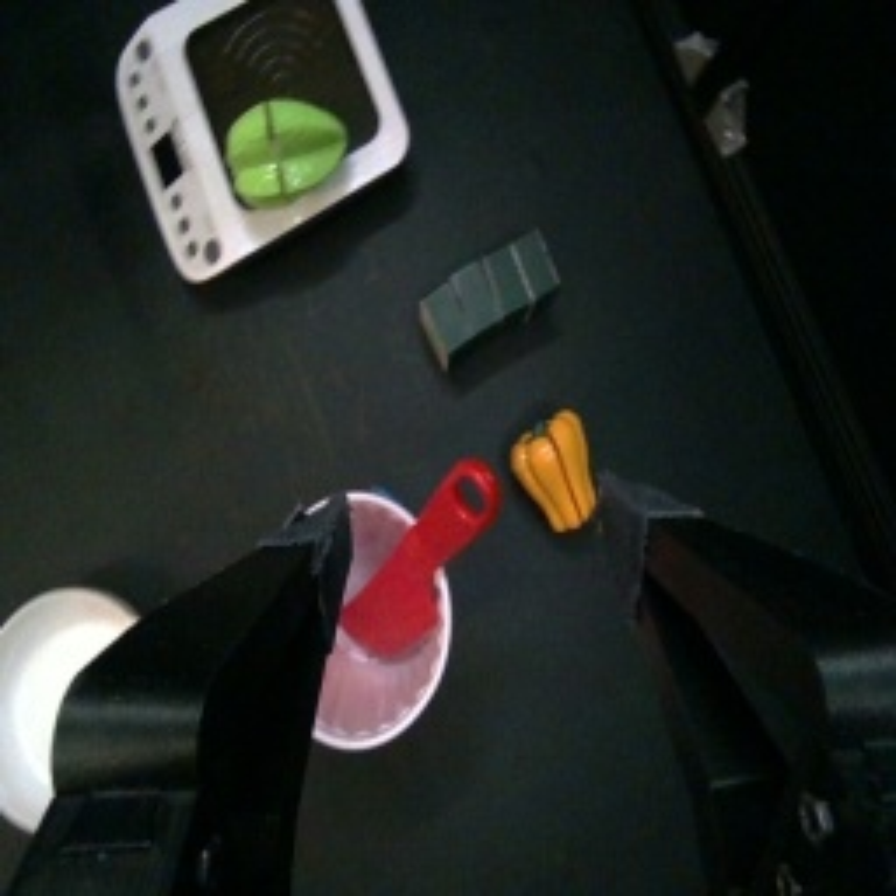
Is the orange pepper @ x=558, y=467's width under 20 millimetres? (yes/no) No
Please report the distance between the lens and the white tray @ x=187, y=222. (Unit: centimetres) 39.5
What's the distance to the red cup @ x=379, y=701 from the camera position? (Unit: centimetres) 31.5
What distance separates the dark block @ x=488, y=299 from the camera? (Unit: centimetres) 38.7
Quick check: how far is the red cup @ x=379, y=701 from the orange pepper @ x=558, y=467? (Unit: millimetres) 159
